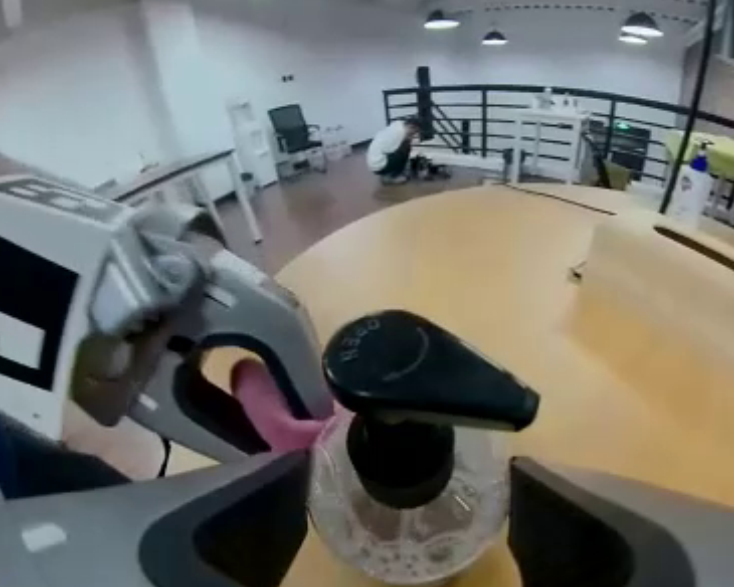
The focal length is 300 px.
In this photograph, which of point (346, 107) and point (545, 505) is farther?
point (346, 107)

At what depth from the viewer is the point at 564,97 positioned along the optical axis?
75.01 inches

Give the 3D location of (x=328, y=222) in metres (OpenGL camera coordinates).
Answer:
(-0.322, 0.593, -2.521)

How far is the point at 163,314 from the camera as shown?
11.7cm

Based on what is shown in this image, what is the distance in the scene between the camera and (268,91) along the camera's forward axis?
3520 millimetres

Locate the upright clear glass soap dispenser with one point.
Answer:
[407,499]

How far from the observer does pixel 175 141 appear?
304.8 centimetres

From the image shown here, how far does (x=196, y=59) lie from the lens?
2.828 metres

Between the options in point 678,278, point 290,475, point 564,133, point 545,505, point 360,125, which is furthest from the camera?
point 360,125

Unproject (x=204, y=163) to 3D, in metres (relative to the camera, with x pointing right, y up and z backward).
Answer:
(-1.126, 0.884, -1.928)

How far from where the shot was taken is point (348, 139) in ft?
14.502

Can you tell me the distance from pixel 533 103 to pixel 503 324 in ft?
8.887

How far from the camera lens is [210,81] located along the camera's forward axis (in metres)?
3.038

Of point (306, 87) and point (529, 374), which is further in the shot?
point (306, 87)

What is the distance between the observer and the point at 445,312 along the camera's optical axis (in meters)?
0.318

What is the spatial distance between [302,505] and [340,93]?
5036 millimetres

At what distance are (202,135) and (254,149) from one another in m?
0.665

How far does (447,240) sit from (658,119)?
4.059 meters
